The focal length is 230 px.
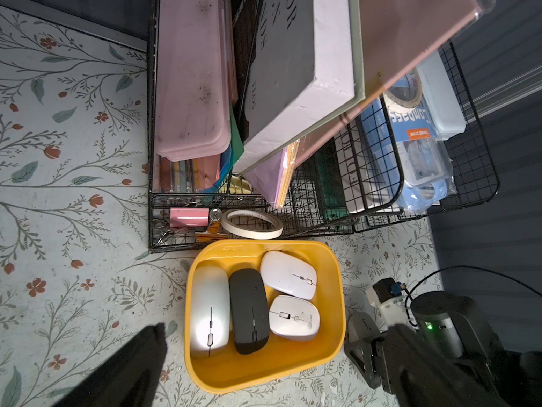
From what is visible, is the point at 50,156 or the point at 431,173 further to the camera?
the point at 50,156

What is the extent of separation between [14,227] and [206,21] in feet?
1.002

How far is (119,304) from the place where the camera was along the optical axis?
11.41 inches

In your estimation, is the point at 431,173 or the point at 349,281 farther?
the point at 349,281

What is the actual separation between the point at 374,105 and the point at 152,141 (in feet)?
0.734

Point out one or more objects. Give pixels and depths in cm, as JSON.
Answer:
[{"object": "mustard-yellow storage box", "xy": [264, 375], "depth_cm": 30.0}]

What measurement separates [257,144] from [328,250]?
216mm

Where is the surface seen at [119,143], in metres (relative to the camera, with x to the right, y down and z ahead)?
(-0.212, -0.078, 0.329)

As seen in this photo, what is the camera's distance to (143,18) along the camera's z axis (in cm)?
36.5

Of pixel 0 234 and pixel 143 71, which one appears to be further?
pixel 143 71

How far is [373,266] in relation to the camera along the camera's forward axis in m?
0.514

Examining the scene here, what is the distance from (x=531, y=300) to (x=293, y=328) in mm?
569

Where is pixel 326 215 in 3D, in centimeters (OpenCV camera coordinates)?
(7.5, 1.6, 31.6)

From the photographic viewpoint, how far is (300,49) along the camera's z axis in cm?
16.5

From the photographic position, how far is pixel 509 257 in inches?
21.99

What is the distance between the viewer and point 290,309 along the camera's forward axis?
376 mm

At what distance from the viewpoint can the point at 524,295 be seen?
535 mm

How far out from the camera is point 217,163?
0.292m
